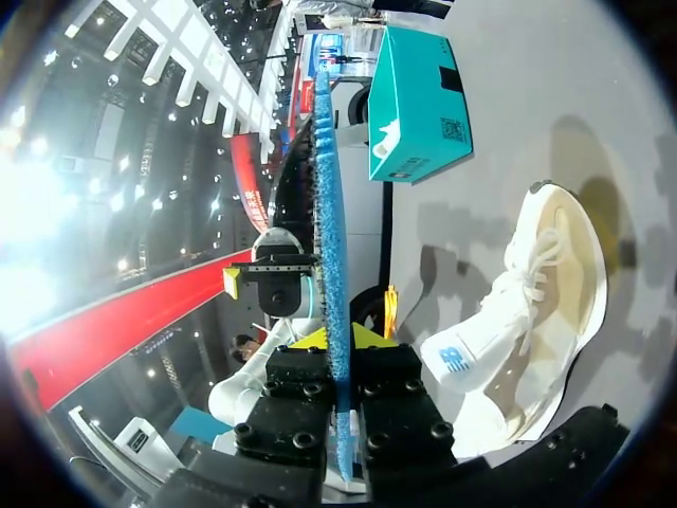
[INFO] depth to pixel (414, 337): 2.0 ft.
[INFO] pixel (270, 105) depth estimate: 20.6 ft.
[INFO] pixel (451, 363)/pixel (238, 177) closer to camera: Pixel (451, 363).
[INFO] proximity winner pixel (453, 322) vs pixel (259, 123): Pixel (453, 322).
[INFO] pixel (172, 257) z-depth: 14.8 ft.
